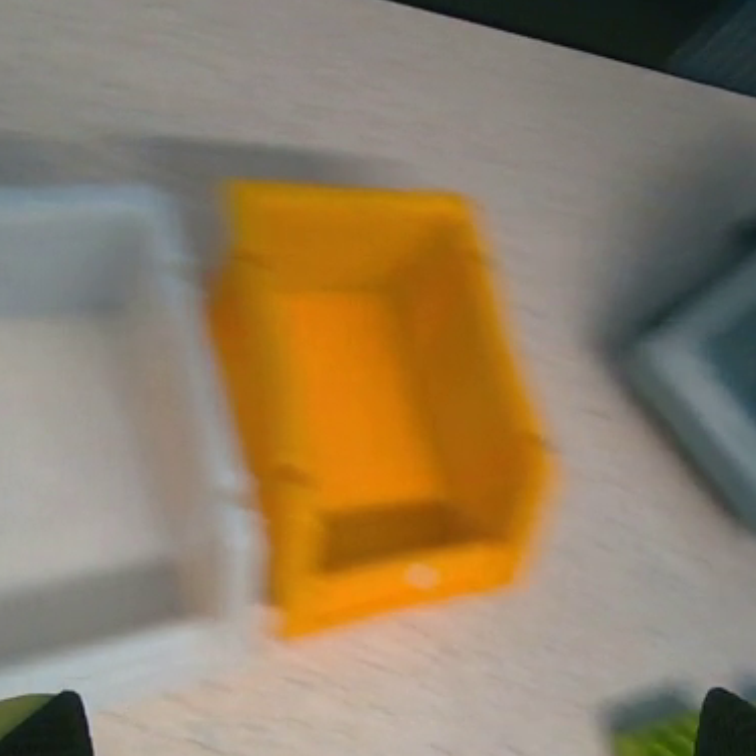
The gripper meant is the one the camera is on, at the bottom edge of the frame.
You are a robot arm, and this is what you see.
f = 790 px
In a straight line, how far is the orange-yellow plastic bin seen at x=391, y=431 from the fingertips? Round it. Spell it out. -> thirty centimetres
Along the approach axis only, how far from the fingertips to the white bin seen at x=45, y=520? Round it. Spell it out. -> twenty centimetres
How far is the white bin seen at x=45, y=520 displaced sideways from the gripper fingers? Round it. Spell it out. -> fourteen centimetres to the left
